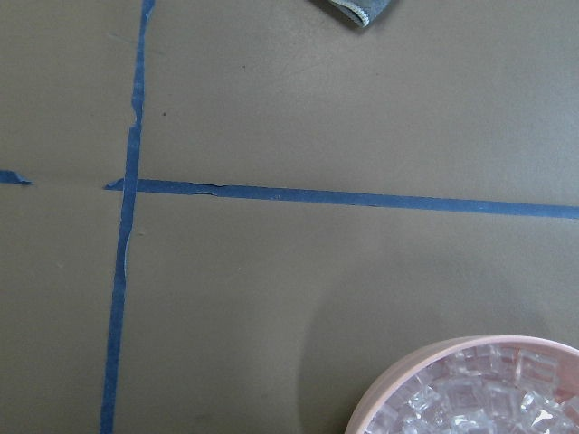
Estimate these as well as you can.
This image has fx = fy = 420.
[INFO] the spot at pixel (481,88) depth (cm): 34.9
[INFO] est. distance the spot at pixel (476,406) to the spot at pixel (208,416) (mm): 189
